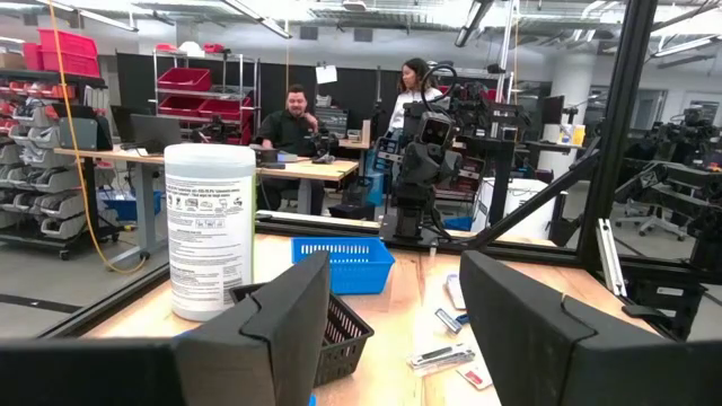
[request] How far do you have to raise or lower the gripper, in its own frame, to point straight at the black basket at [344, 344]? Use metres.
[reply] 0.186 m down
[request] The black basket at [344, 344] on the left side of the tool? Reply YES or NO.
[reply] YES
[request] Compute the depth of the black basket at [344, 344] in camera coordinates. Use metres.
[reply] approx. 0.346 m
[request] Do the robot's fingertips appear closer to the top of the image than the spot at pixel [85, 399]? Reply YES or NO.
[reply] YES
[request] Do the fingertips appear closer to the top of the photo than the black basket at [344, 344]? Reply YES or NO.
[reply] YES
